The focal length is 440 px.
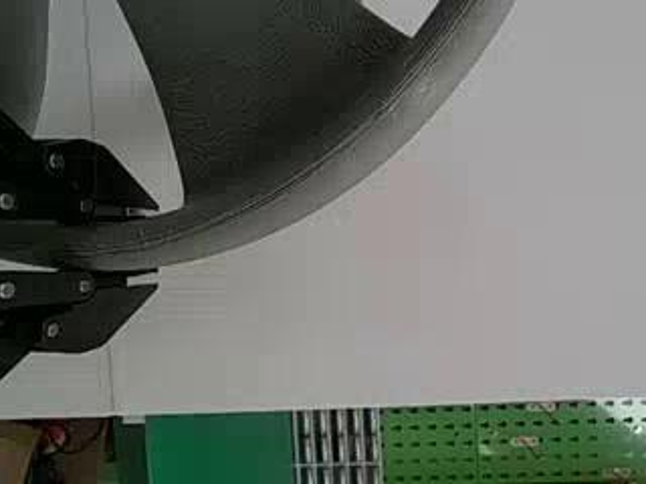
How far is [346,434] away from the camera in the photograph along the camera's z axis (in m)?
1.087

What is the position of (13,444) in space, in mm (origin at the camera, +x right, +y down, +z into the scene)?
(-516, 339, 727)

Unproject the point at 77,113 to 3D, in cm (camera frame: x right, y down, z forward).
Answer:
(-21.3, -11.2, 38.3)

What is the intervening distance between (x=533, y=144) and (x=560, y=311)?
140mm

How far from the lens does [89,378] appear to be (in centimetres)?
38.6

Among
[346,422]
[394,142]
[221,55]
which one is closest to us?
[394,142]

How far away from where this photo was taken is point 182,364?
378mm

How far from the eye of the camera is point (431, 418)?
4.066 feet

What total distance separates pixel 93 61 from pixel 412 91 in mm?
373

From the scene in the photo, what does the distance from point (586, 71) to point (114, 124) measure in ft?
1.306

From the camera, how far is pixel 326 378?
1.208ft

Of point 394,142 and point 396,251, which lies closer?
point 394,142

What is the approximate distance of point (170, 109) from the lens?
143mm

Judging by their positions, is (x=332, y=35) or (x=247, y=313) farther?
(x=247, y=313)

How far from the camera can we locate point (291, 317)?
0.370 m

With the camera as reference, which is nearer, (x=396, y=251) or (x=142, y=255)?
(x=142, y=255)

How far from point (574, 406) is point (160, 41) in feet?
4.637

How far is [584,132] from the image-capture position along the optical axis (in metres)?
0.349

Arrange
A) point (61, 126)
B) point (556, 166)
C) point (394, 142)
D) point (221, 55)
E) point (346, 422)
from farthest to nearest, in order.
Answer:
point (346, 422), point (61, 126), point (556, 166), point (221, 55), point (394, 142)

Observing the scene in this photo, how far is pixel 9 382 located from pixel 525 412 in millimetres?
1243

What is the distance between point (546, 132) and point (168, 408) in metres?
0.396

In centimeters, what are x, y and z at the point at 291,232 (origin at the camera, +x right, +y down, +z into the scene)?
(-2.6, -0.8, 36.9)

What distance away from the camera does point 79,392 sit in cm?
38.7
